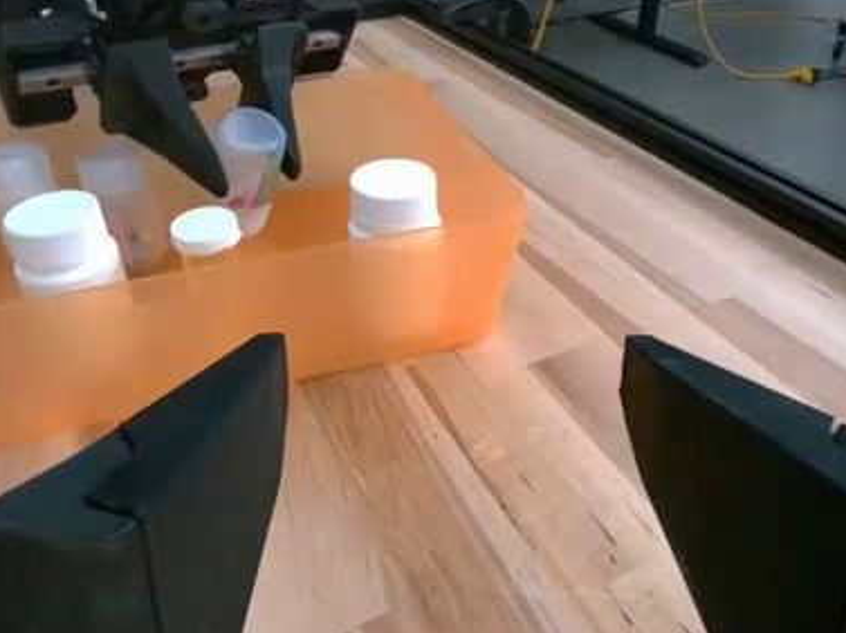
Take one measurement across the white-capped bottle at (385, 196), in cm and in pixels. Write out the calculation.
Real size ≈ 3.4 cm
Edges: (350, 199), (437, 192)
Size in pixels = √((437 − 350)² + (199 − 192)²) = 87 px
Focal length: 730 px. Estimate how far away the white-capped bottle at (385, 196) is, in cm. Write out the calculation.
Distance from the camera = focal length × real size ÷ size in pixels = 730 × 3.4 ÷ 87 = 28.5 cm
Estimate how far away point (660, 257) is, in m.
0.373
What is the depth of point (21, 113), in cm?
32.9
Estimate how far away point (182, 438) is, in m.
0.072
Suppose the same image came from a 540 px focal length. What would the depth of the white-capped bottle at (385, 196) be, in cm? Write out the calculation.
Distance from the camera = focal length × real size ÷ size in pixels = 540 × 3.4 ÷ 87 = 21.1 cm
